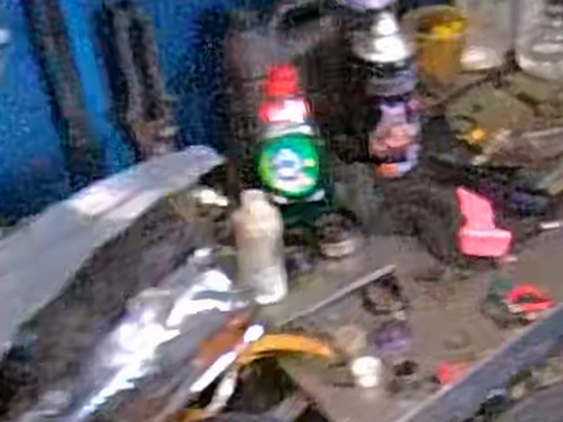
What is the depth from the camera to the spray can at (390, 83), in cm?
101.6
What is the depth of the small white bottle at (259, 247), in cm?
89.2
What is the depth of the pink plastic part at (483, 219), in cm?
97.5
